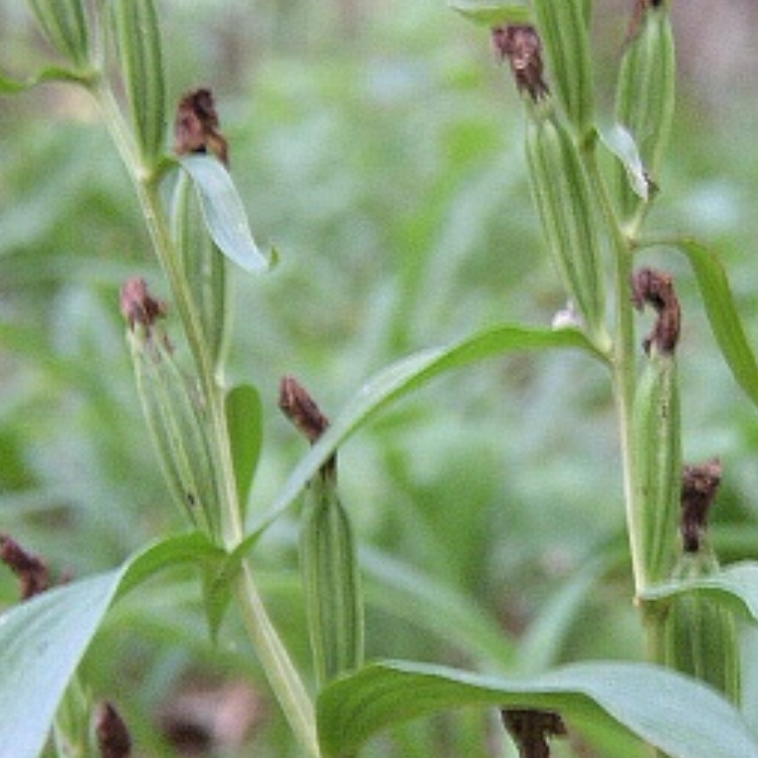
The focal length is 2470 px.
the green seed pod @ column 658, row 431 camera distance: 22.0 cm
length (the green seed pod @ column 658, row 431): 2.8 cm
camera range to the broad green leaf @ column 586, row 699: 20.1 cm
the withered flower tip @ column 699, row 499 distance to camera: 22.2 cm
